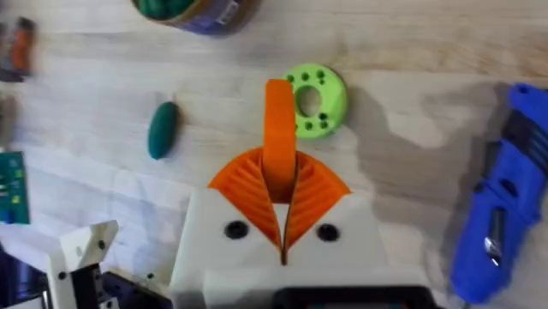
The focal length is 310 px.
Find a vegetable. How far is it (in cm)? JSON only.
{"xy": [161, 129], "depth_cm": 46.6}
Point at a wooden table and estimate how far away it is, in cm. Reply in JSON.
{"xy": [428, 51], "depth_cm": 33.2}
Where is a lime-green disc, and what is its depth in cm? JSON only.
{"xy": [318, 102], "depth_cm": 38.4}
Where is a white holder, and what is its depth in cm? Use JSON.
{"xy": [81, 257], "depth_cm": 32.9}
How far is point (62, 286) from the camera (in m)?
0.34
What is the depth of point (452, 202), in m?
0.33
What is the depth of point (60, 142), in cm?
61.9
